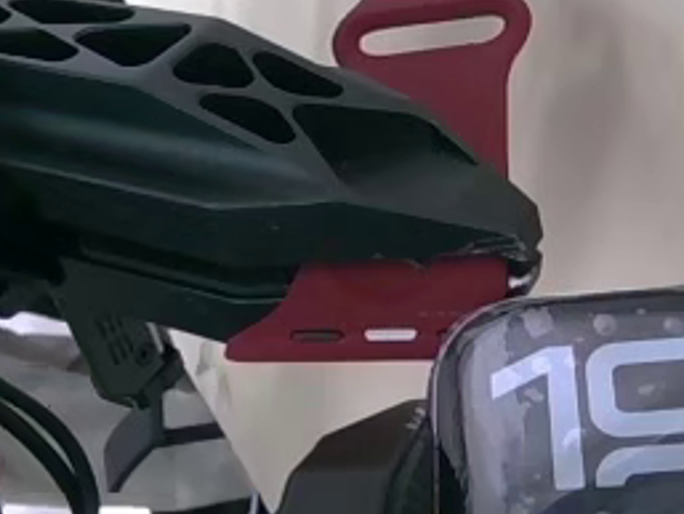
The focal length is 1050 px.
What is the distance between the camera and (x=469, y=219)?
0.107m

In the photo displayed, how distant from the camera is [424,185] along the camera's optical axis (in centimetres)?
10.8

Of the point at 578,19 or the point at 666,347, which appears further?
the point at 578,19

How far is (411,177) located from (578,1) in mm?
91

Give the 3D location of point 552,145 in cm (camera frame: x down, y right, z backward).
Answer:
(-2.0, 3.8, -19.1)

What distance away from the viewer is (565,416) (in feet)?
0.294

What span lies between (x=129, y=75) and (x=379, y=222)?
0.091 feet

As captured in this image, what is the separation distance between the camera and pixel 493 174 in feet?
0.382

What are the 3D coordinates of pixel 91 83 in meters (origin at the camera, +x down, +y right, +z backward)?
(-0.016, -0.024, -0.108)

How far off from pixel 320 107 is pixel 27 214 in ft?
0.121

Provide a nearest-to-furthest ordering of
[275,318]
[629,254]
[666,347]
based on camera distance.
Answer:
[666,347] → [275,318] → [629,254]

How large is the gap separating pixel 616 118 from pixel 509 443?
9.6 cm

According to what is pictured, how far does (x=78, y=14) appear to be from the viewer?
124mm

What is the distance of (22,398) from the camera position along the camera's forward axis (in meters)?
0.358

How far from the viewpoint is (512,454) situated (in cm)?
8.9

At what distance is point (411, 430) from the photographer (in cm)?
9.2

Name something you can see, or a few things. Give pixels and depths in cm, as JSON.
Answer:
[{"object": "maroon strap", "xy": [459, 91], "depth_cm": 15.0}]
